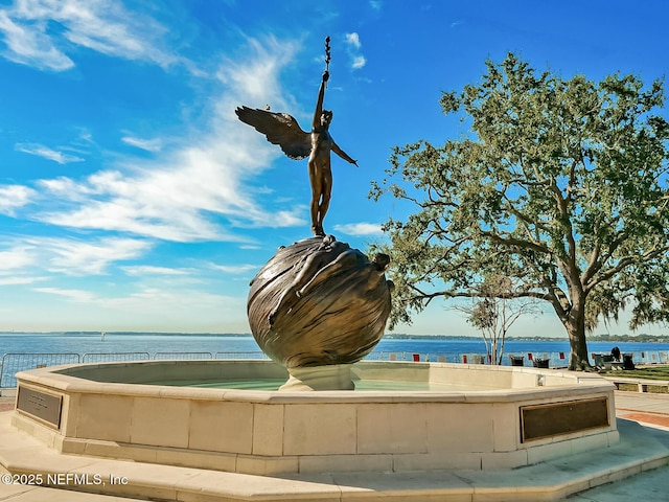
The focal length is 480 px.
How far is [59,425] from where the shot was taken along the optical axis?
6.25 meters

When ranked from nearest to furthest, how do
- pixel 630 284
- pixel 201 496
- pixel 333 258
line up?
1. pixel 201 496
2. pixel 333 258
3. pixel 630 284

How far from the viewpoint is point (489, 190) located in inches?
936

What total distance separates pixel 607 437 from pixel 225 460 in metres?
5.60

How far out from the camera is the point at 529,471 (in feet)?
18.6

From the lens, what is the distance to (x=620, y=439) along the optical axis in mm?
7621

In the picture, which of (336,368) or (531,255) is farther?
(531,255)

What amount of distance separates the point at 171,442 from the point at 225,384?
251 inches

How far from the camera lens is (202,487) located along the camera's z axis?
489 cm

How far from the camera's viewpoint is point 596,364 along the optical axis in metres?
26.4

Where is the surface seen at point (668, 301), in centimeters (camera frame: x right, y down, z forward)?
(1740, 264, 2503)

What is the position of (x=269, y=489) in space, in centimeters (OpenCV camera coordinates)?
(-65, 239, 480)

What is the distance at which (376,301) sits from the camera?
8.31 metres

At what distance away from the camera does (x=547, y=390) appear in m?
6.32

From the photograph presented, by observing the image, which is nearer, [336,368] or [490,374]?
[336,368]

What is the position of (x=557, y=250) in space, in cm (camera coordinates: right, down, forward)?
(1103, -3, 2375)

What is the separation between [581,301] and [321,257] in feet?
69.9

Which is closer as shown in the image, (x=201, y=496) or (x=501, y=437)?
(x=201, y=496)

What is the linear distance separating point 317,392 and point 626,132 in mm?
23456

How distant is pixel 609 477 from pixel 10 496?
6814 millimetres

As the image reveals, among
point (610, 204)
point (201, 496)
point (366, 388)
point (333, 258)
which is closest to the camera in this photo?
point (201, 496)

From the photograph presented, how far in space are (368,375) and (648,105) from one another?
67.4 ft

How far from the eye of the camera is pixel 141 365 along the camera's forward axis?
36.8ft
